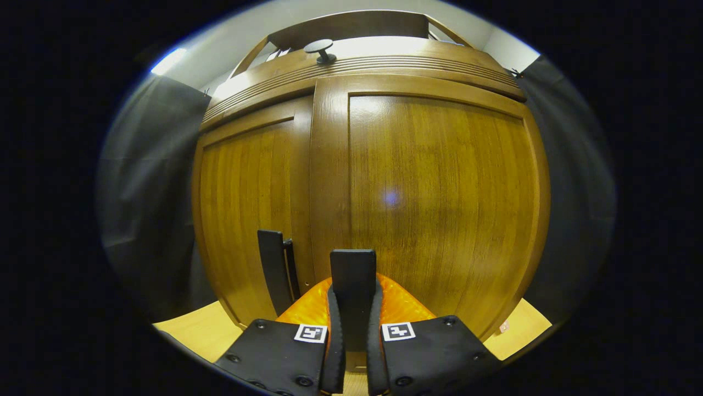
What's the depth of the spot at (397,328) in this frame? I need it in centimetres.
6.4 centimetres.
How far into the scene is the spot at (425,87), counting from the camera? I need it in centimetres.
12.2 centimetres.
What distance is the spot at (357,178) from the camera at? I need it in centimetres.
13.8 centimetres.
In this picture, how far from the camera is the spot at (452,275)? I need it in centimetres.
13.3 centimetres.
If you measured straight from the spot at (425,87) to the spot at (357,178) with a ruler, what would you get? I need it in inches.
4.8 inches.
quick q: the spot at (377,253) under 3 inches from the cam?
No.
